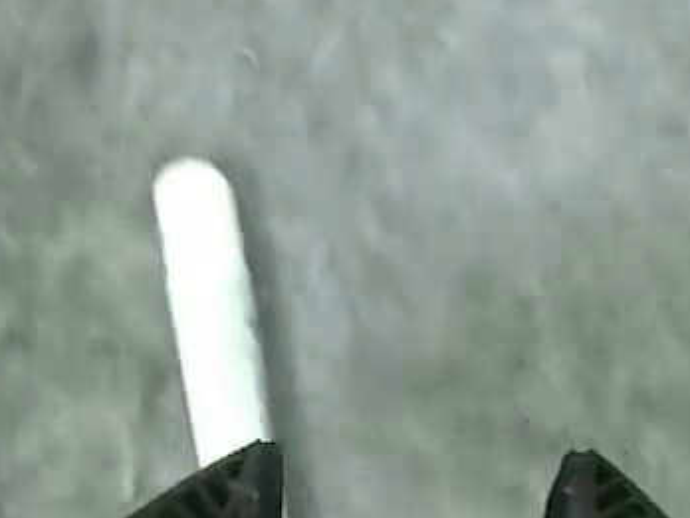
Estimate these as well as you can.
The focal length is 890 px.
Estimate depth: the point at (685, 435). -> 0.145 metres
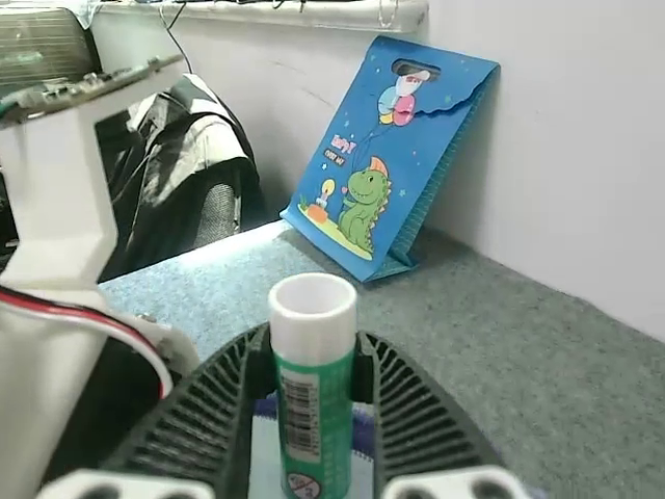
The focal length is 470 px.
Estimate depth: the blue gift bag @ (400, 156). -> 0.500 metres
